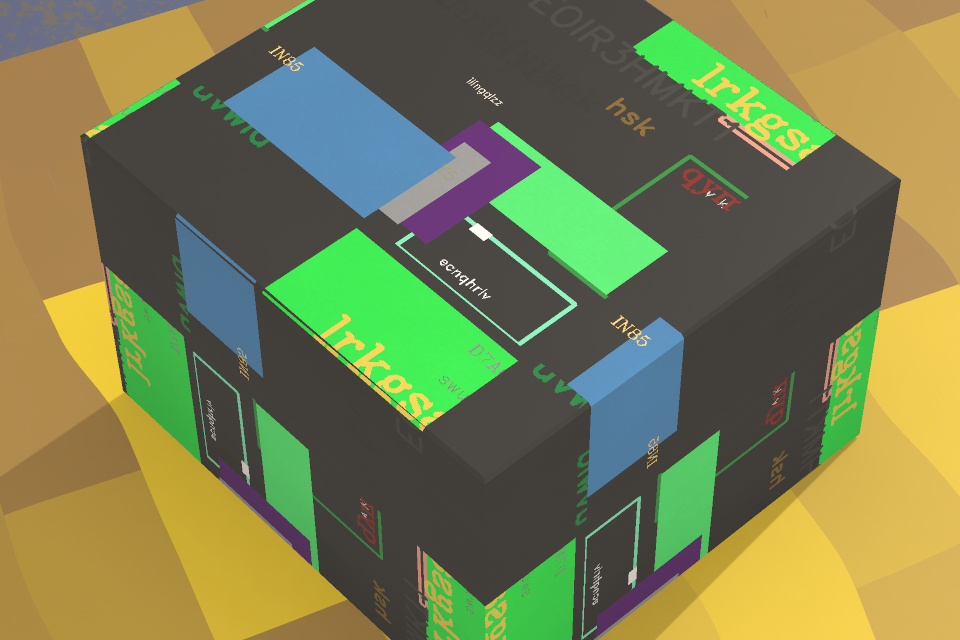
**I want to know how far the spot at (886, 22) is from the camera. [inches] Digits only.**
27.6

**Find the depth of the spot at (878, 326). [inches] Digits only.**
24.9

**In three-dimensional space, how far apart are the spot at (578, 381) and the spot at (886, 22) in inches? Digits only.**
9.0

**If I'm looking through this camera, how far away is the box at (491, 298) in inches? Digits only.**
20.7

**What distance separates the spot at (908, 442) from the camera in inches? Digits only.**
24.0

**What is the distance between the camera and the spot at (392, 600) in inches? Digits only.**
22.1

